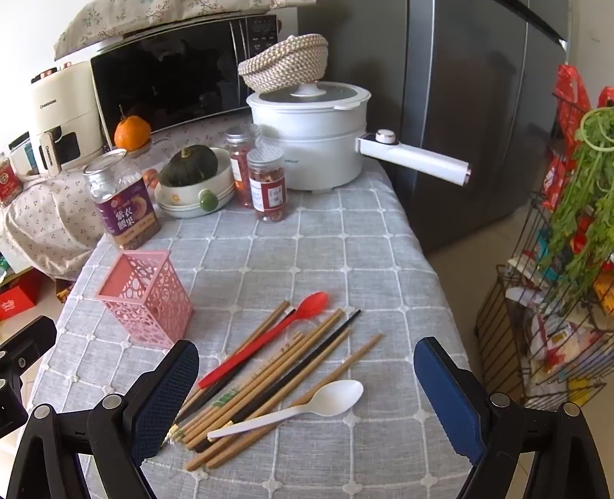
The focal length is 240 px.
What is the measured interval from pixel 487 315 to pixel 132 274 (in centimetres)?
70.2

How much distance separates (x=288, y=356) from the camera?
30.2cm

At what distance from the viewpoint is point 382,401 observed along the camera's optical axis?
26.2cm

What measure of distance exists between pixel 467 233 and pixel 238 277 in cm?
87.5

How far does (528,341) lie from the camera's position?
1.223 ft

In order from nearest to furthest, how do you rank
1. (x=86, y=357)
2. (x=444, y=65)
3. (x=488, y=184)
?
(x=86, y=357)
(x=444, y=65)
(x=488, y=184)

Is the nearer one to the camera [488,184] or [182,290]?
[182,290]

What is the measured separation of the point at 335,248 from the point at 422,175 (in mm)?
329

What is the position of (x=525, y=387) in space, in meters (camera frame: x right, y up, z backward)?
(0.363, -0.217, -0.334)

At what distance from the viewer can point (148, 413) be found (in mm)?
65

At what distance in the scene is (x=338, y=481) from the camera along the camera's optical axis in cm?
19.9

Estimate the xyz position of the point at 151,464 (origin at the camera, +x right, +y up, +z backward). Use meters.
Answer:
(-0.165, -0.216, -0.203)

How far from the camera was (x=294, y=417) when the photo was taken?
0.26 metres

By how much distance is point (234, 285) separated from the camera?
391mm

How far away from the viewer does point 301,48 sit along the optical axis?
394 mm

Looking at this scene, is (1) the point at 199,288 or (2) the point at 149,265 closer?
(2) the point at 149,265

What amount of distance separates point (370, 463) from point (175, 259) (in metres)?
0.40

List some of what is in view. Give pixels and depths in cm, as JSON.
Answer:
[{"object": "purple-labelled jar", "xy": [123, 200], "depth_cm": 39.1}, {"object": "red spoon", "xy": [269, 340], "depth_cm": 31.7}, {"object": "white spoon", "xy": [303, 407], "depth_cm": 25.4}, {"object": "white pot", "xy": [311, 134], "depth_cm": 45.0}, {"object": "pink perforated holder", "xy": [148, 296], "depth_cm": 24.8}]
